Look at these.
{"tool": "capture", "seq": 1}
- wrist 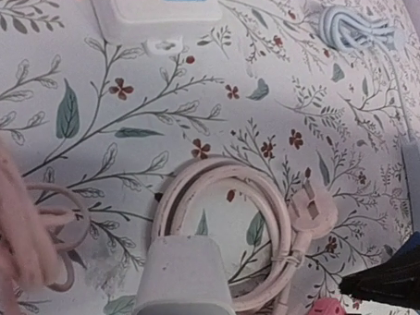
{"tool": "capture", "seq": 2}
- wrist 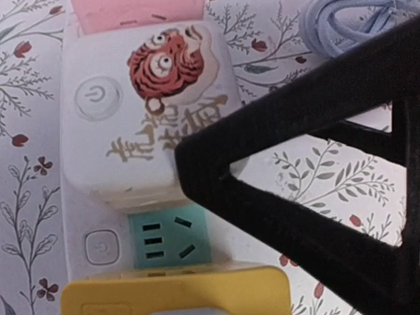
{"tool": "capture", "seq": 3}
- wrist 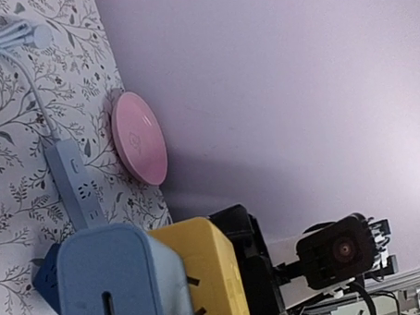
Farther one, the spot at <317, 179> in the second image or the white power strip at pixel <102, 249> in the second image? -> spot at <317, 179> in the second image
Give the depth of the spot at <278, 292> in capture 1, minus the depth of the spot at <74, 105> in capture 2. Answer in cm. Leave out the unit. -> 10.4
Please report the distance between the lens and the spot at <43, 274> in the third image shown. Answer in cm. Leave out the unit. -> 28.4
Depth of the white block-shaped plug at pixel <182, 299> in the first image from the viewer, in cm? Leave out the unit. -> 7.0
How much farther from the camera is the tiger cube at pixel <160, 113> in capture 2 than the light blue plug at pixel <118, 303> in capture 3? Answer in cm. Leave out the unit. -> 2.0
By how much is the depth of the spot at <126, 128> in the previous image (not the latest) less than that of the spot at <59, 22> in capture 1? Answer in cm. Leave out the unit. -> 8.2
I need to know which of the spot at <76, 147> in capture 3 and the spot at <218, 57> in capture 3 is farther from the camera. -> spot at <218, 57> in capture 3
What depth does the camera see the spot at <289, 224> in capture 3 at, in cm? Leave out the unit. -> 71.3
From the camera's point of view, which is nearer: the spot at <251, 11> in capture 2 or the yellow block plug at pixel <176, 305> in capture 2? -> yellow block plug at pixel <176, 305> in capture 2
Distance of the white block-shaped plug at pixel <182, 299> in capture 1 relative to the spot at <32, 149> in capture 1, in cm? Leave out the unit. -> 12.0
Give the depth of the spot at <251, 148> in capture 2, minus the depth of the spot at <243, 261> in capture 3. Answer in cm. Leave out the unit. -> -13.5
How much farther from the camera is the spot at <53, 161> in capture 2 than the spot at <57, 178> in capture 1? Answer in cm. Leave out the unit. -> 2.7
